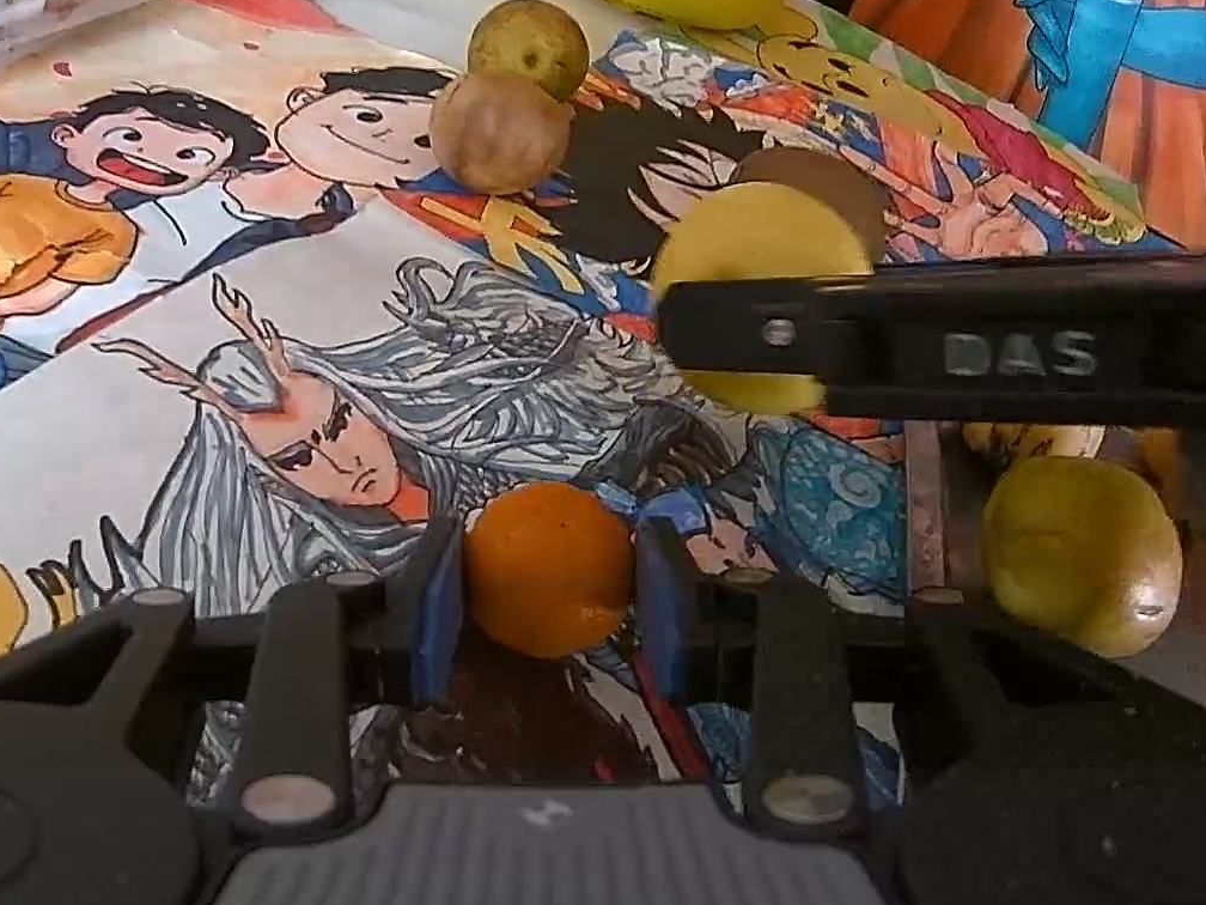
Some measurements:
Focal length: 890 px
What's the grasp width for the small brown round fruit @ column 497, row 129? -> 4.8 centimetres
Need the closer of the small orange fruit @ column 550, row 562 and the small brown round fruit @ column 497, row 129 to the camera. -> the small orange fruit
